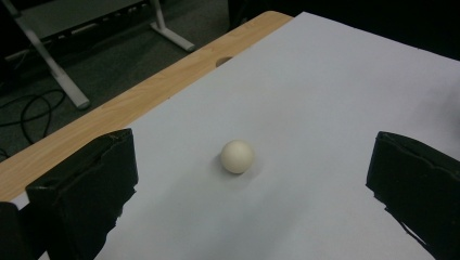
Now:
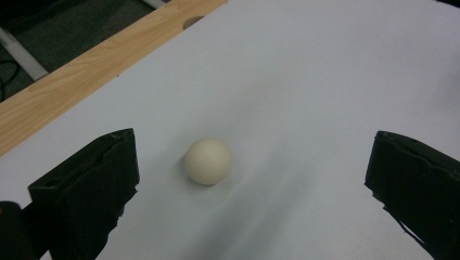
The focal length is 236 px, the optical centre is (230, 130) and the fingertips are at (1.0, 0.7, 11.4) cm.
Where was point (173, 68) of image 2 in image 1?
[209, 94]
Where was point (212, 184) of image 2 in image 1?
[239, 173]
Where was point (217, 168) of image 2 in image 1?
[243, 161]
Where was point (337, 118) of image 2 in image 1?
[341, 132]
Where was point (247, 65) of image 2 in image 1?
[267, 93]
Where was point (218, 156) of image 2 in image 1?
[244, 153]
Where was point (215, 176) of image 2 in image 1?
[242, 166]
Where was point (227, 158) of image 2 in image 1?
[250, 155]
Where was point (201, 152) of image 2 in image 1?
[233, 148]
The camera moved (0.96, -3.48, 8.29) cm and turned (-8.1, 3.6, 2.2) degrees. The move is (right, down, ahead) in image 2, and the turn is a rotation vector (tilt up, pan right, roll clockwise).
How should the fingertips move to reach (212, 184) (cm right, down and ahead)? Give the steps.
Same point in image 1: (239, 173)
Lens distortion: small
Without the rotation = (239, 173) rotated by (8.1, -3.6, -2.2) degrees = (225, 139)
Disparity in y = 139 − 184 = -45 px
Pixels from centre = 139 − 130 = 9 px
Depth = (focal length × move down − pixels from centre × move ahead) / disparity = (236 × (-3.48) − 9 × 8.29) / (-45) = (-821.28 − 74.61) / (-45) = -895.89 / (-45) = 19.9 cm
Right of the camera = (x − centre x) × depth / focal length = (212 − 230) × 19.9 / 236 = -1.5 cm
Down from the camera = (y − centre y) × depth / focal length = (184 − 130) × 19.9 / 236 = 4.6 cm
Offset = (right, down, depth) − fingertips = (-1.5, 4.6, 19.9) − (1.0, 0.7, 11.4) = (-2.5, 3.9, 8.5) cm
If I closed now, would that point be between the fingertips? no
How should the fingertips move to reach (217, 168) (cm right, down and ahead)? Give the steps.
Same point in image 1: (243, 161)
Lens distortion: small
Without the rotation = (243, 161) rotated by (8.1, -3.6, -2.2) degrees = (229, 127)
Disparity in y = 127 − 168 = -41 px
Pixels from centre = 127 − 130 = -3 px
Depth = (focal length × move down − pixels from centre × move ahead) / disparity = (236 × (-3.48) − (-3) × 8.29) / (-41) = (-821.28 − (-24.87)) / (-41) = -796.41 / (-41) = 19.4 cm
Right of the camera = (x − centre x) × depth / focal length = (217 − 230) × 19.4 / 236 = -1.1 cm
Down from the camera = (y − centre y) × depth / focal length = (168 − 130) × 19.4 / 236 = 3.1 cm
Offset = (right, down, depth) − fingertips = (-1.1, 3.1, 19.4) − (1.0, 0.7, 11.4) = (-2.1, 2.4, 8.0) cm
If I closed now, would that point be between the fingertips? no
